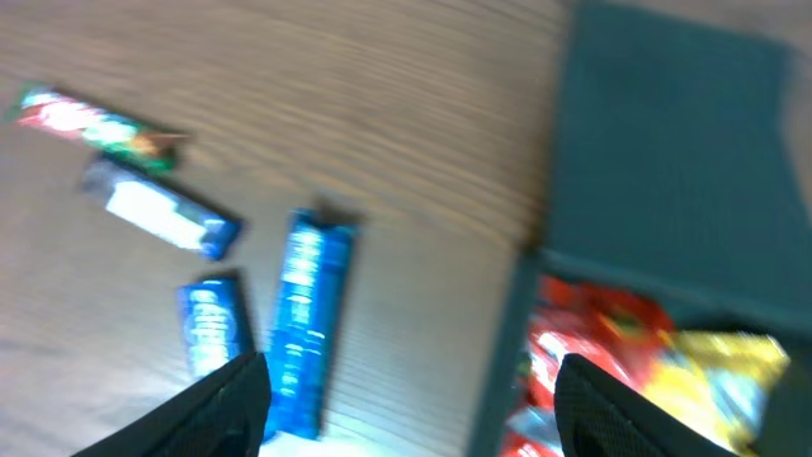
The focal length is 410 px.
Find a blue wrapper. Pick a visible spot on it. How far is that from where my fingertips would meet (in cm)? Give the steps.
Where the fingertips would meet: pixel (405, 375), depth: about 9.5 cm
Blue wrapper: pixel (320, 243), depth: about 30.2 cm
Forward = object depth - fingertip depth = 30.2 - 9.5 = 20.7 cm
Right of the fingertips: about -6.4 cm
Down from the fingertips: about -2.3 cm
Distance = sqrt(forward^2 + right^2 + down^2) = sqrt(20.7^2 + (-6.4)^2 + (-2.3)^2) = 21.8 cm
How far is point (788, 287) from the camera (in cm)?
27.3
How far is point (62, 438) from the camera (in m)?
0.334
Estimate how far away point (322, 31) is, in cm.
35.9
